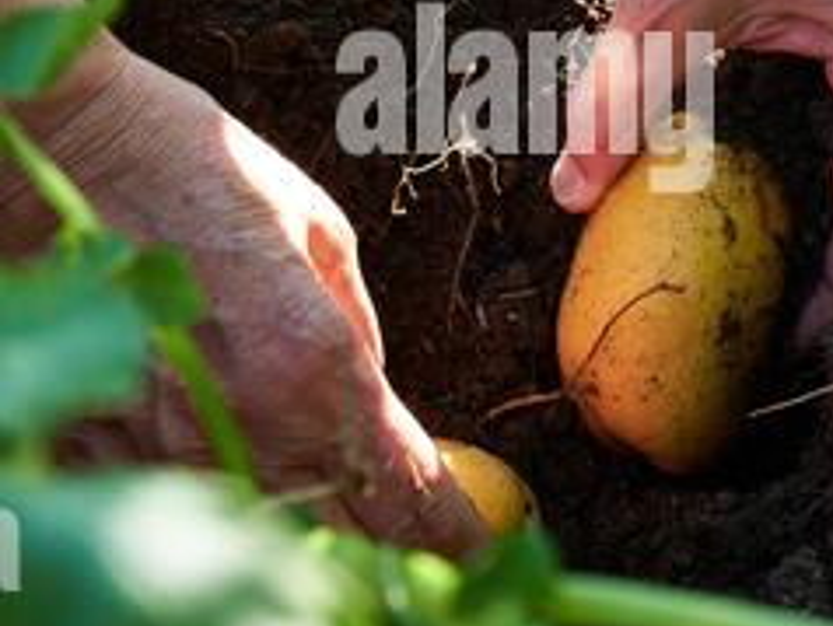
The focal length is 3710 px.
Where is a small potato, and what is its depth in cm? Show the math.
Pixel: (673, 306)
Opposite edges: (638, 449), (719, 145)
Size in the image = sqrt((719 - 638)^2 + (449 - 145)^2) = 315 px
Physical size ≈ 7.8 cm
Distance from the camera = focal length * physical size / size in the image = 3710 * 7.8 / 315 = 91.9 cm
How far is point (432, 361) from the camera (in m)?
0.975
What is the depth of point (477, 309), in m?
0.970
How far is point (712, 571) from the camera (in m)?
0.892
